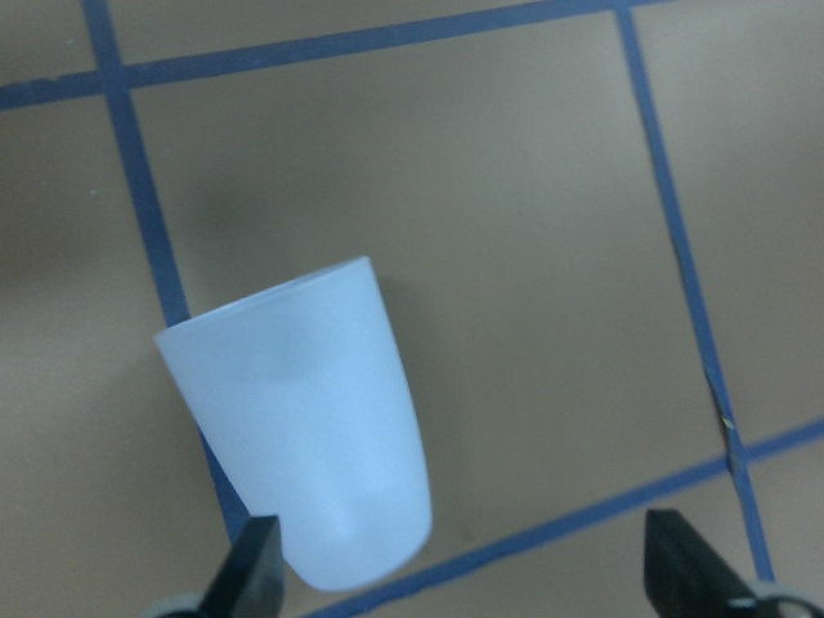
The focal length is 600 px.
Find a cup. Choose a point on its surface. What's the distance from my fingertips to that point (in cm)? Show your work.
Where the fingertips would meet: at (459, 526), depth ≈ 16.0 cm
Cup: at (290, 379), depth ≈ 18.4 cm
Ahead = object depth - fingertip depth = 18.4 - 16.0 = 2.4 cm
Right of the fingertips ≈ -5.0 cm
Down from the fingertips ≈ -3.7 cm
Total distance = √(ahead² + right² + down²) = √(2.4² + (-5.0)² + (-3.7)²) = 6.7 cm
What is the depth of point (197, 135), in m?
0.24
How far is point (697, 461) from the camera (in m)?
0.30
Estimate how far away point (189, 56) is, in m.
0.24
